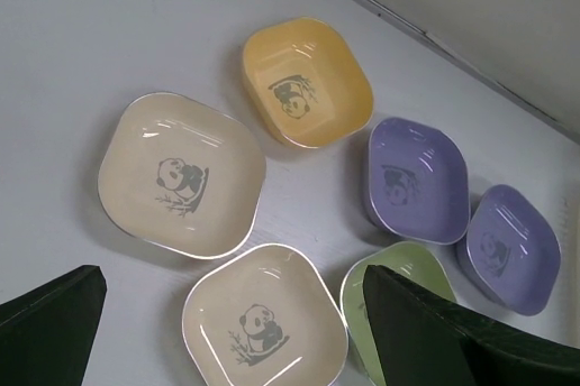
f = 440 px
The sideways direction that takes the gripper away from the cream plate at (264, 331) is left.
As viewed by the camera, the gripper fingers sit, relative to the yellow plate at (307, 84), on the left.
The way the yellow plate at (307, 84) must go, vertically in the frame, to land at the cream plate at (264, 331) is down.
